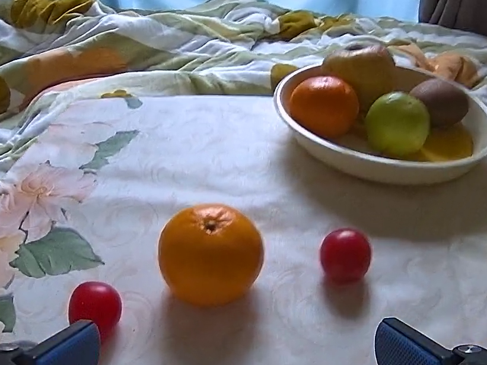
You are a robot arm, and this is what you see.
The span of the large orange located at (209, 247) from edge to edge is 5.5 centimeters.
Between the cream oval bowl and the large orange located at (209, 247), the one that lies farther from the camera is the cream oval bowl.
